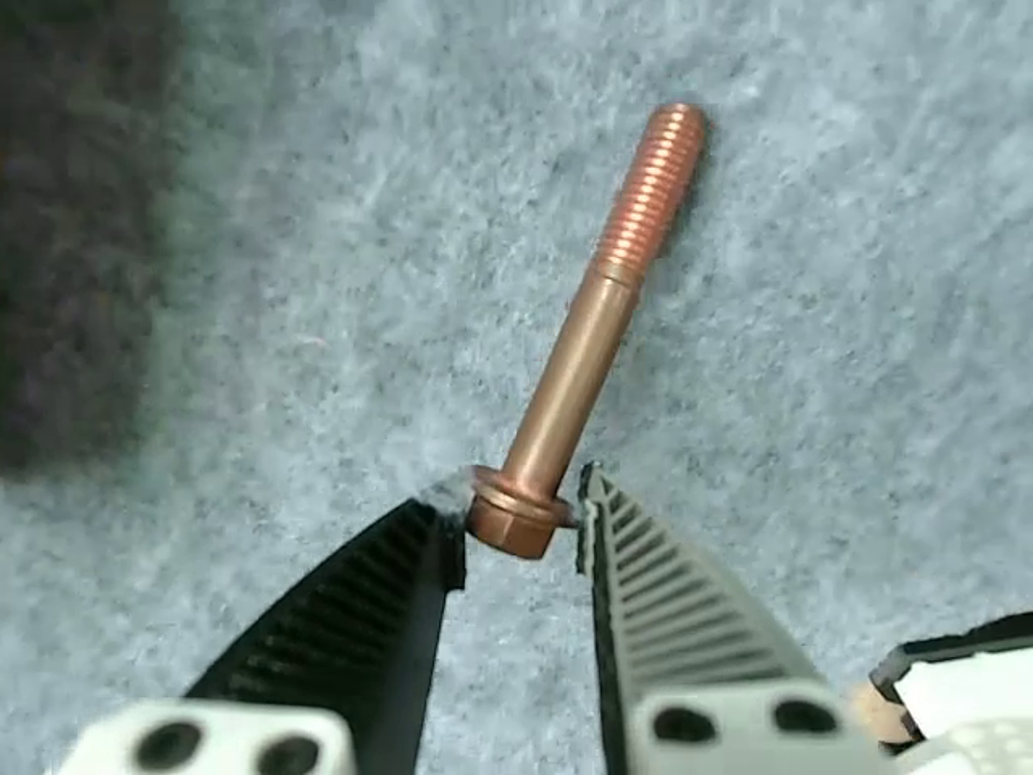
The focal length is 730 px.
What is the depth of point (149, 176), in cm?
11.6
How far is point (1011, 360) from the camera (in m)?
0.14
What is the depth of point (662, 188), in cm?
11.5
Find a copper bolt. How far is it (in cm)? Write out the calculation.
Location: (518, 509)
Opposite edges: (503, 551), (659, 108)
Span in the image = sqrt((659 - 503)^2 + (551 - 108)^2) = 470 px
Physical span ≈ 7.5 cm
Distance from the camera = focal length * physical span / span in the image = 730 * 7.5 / 470 = 11.6 cm
